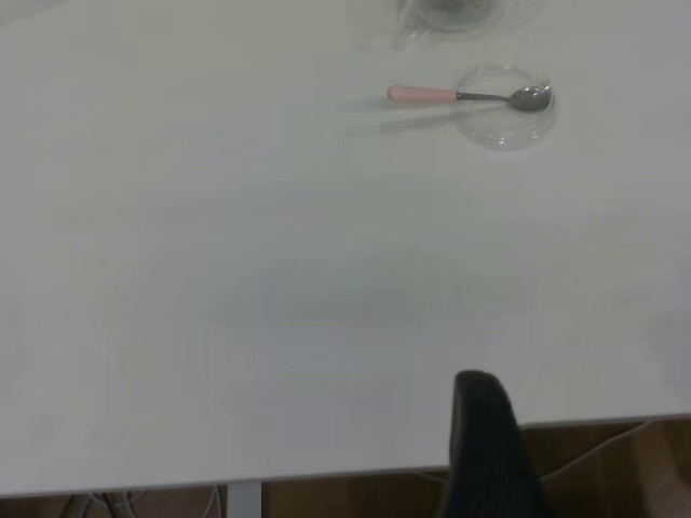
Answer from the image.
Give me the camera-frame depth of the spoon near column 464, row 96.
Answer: 56.5 centimetres
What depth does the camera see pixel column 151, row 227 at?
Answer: 52.8 centimetres
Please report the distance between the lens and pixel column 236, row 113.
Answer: 57.5 centimetres
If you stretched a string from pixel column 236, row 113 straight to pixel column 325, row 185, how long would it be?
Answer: 10.7 centimetres
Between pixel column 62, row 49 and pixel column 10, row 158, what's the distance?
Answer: 12.1 centimetres
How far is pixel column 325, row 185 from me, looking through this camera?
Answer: 54.2 centimetres
